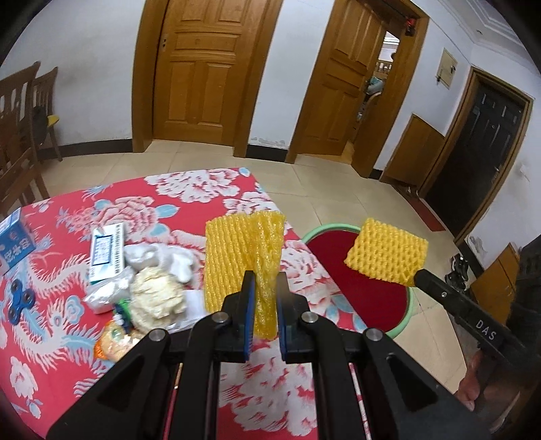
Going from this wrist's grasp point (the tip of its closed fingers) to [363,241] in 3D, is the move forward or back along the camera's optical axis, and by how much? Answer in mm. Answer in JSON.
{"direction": "forward", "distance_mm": 59}

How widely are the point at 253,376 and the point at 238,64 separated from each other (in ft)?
5.95

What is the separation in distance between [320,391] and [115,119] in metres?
1.91

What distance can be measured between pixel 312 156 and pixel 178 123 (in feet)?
4.50

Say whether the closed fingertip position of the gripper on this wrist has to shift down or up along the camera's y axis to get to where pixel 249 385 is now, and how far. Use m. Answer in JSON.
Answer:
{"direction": "down", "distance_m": 0.121}

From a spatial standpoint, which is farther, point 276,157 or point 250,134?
point 276,157

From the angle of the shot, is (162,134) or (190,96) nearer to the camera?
(190,96)

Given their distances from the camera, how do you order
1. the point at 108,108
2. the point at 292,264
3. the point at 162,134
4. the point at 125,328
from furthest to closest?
the point at 162,134
the point at 108,108
the point at 292,264
the point at 125,328

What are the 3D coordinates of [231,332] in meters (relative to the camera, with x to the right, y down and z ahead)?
(-0.014, 0.041, 0.070)

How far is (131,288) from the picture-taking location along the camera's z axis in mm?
160

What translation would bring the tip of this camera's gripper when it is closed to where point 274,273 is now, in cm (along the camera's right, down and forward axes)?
(0.4, -0.6, -1.1)

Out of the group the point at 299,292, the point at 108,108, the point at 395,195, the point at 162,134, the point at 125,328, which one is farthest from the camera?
the point at 395,195

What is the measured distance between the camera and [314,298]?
246 mm

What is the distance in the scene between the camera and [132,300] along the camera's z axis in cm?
14.8

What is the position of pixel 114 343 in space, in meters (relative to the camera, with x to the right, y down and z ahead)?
(-0.143, 0.112, 0.130)

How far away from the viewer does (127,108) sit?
3.793ft

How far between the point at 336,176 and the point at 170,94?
169.4cm

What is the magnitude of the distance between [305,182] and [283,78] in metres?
0.84

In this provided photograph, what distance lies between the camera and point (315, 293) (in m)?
0.25

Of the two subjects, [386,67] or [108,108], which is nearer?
[108,108]

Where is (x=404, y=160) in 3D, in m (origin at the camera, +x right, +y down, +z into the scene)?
(1.543, -0.718, 1.915)

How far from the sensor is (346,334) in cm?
6.9

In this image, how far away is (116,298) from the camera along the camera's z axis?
0.16 m

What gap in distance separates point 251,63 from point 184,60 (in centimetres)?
56.3

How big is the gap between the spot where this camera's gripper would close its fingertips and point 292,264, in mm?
155

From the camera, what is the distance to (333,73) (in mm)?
1476

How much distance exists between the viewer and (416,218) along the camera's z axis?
171.8 centimetres
